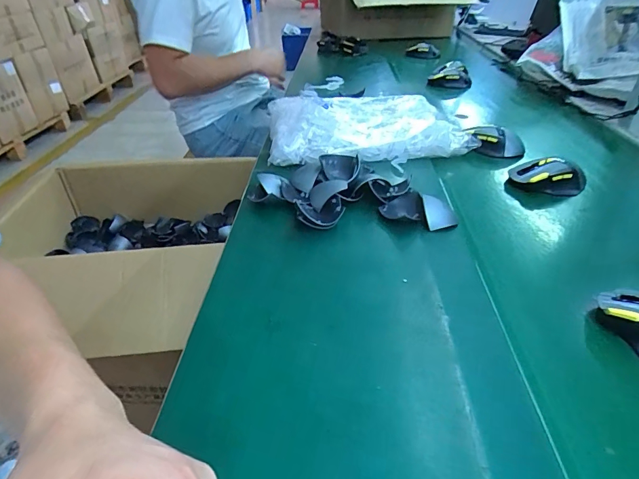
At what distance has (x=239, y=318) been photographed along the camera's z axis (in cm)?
39.6

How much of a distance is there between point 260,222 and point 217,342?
201 mm

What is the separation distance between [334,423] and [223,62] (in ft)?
3.791

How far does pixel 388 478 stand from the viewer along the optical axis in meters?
0.271

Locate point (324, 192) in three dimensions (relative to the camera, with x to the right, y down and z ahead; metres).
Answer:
(0.007, -0.064, 0.533)

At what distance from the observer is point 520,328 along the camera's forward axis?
38.4 cm

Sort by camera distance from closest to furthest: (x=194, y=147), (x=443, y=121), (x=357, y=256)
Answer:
(x=357, y=256) < (x=443, y=121) < (x=194, y=147)

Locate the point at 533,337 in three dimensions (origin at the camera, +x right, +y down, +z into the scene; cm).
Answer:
(20.6, 9.5, 37.6)

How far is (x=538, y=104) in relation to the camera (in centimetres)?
98.5

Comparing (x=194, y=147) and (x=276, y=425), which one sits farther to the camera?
(x=194, y=147)

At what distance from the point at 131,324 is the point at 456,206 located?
57.0cm

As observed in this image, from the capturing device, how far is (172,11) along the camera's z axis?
108.4 centimetres

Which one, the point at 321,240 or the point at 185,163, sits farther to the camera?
the point at 185,163

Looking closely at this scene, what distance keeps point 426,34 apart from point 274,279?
5.109 feet

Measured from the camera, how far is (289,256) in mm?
477

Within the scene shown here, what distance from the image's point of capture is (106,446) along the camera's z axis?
0.181 metres

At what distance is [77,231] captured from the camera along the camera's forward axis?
950 millimetres

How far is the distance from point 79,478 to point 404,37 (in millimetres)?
1759

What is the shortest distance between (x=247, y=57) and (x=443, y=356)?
42.75 inches

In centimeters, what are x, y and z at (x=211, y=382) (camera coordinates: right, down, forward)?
(-9.2, 12.2, 33.3)

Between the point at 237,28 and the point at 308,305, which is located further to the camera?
the point at 237,28

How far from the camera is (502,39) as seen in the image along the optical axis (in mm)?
1445

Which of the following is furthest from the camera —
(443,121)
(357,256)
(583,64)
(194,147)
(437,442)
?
(194,147)
